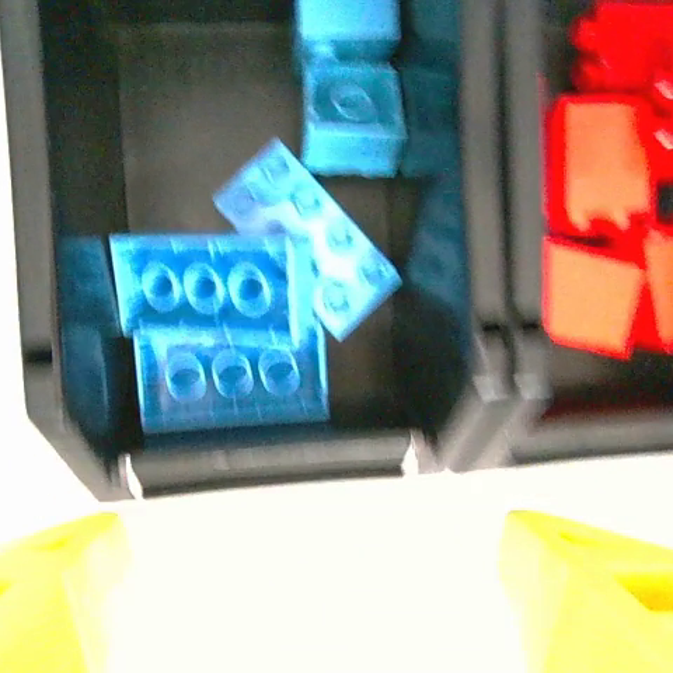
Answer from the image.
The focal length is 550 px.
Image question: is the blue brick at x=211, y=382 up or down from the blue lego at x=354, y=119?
down
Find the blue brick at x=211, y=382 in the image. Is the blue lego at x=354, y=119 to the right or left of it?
right
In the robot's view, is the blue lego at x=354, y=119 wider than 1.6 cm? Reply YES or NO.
YES
